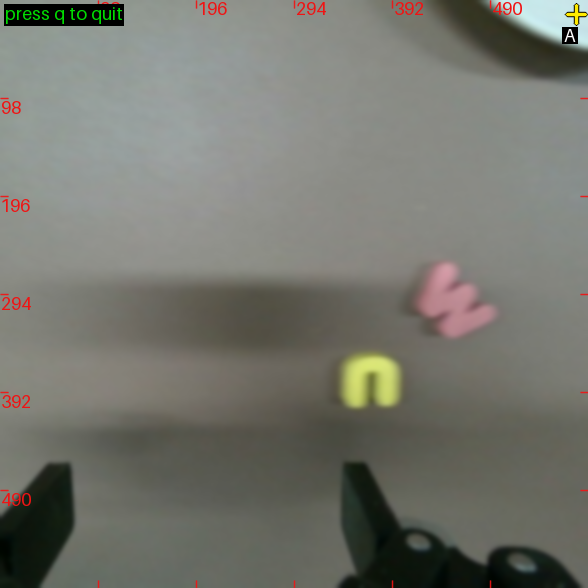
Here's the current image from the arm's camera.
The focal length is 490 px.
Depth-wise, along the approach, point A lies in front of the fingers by 38 millimetres.
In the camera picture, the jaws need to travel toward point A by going up.
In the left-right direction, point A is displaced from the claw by 141 millimetres right.
